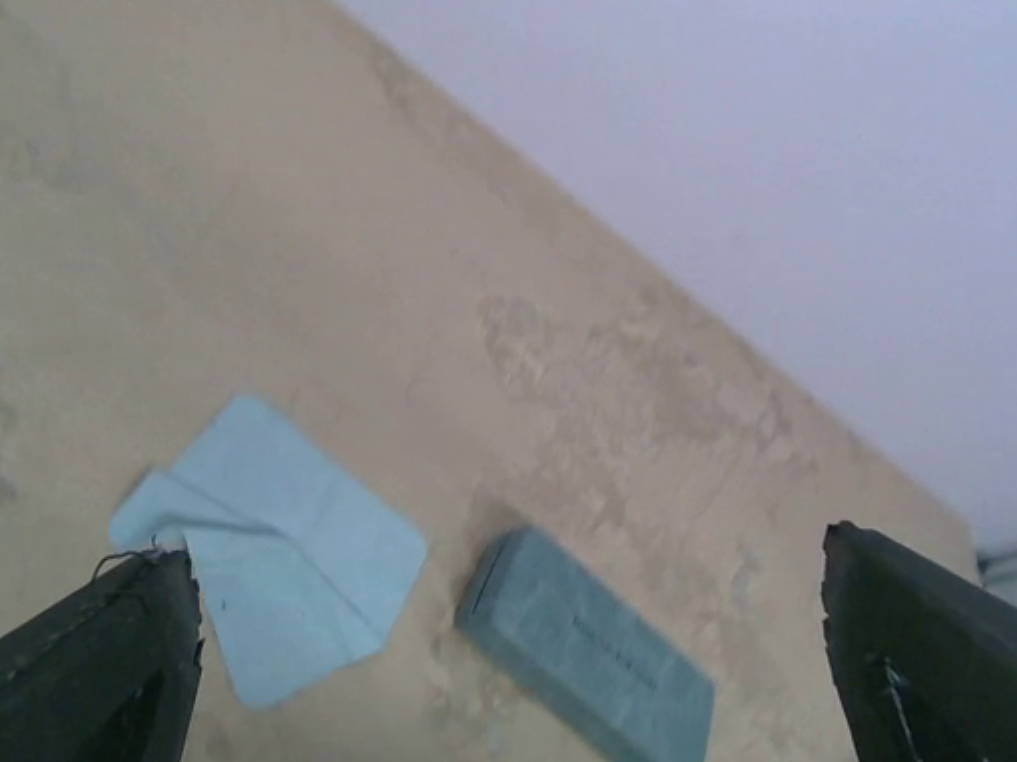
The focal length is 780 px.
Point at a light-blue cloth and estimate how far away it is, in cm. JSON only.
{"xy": [304, 563], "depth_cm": 37.6}
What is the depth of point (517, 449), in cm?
49.9
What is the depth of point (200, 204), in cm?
43.8
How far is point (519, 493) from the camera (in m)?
0.483
